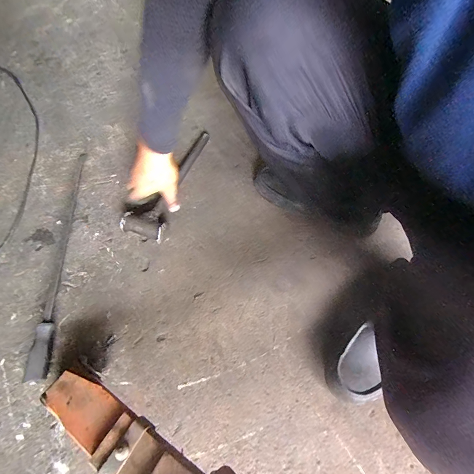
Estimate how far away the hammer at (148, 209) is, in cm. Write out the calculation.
Edge pixels: (202, 131), (149, 239)
Physical size across the line of sight ≈ 29.9 cm
Size in pixels = √((202 − 149)² + (239 − 131)²) = 120 px
Focal length ≈ 290 px
Distance from the camera = focal length × physical size ÷ size in pixels = 290 × 29.9 ÷ 120 = 72.3 cm
